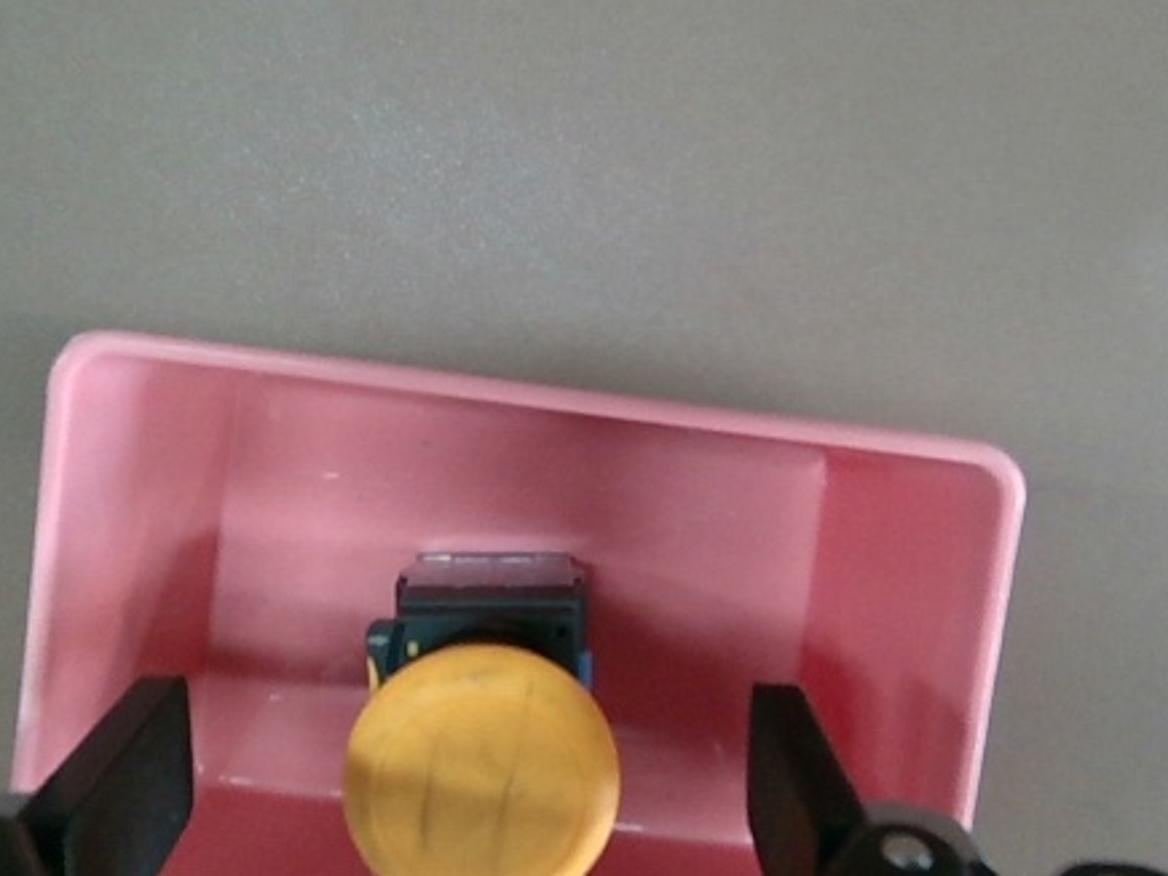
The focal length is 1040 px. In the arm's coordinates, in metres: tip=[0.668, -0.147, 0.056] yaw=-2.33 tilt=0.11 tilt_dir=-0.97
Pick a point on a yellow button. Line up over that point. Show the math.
Yellow button: at (483, 756)
Going straight down, the gripper lands at: (479, 716)
Gap right in the picture ≈ 0.001 m
Gap up in the picture ≈ 0.004 m
Picture right, in the arm's axes = (cos(yaw), sin(yaw)) = (cos(-2.33), sin(-2.33)) = (-0.688, -0.725)
Picture up, in the arm's axes = (-sin(yaw), cos(yaw)) = (0.725, -0.688)
Move = gap right × picture right + gap up × picture up = 0.001 × (-0.688, -0.725) + 0.004 × (0.725, -0.688) = (0.002, -0.003) m
Target = tip + move = (0.668, -0.147) + (0.002, -0.003) = (0.670, -0.150) m
Distance to move = √(0.002² + (-0.003)²) = 0.004 m
Lined up before the move (within 0.02 m)? 0.004 < 0.02, so yes
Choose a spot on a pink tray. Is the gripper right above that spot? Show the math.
Pink tray: at (239, 496)
Going straight down, the gripper lands at: (479, 716)
Gap right in the picture ≈ -0.052 m
Gap up in the picture ≈ 0.026 m
Picture right, in the arm's axes = (cos(yaw), sin(yaw)) = (cos(-2.33), sin(-2.33)) = (-0.688, -0.725)
Picture up, in the arm's axes = (-sin(yaw), cos(yaw)) = (0.725, -0.688)
Move = gap right × picture right + gap up × picture up = -0.052 × (-0.688, -0.725) + 0.026 × (0.725, -0.688) = (0.055, 0.020) m
Target = tip + move = (0.668, -0.147) + (0.055, 0.020) = (0.723, -0.127) m
Distance to move = √(0.055² + 0.020²) = 0.059 m
Lined up (within 0.02 m)? 0.059 ≥ 0.02, so no
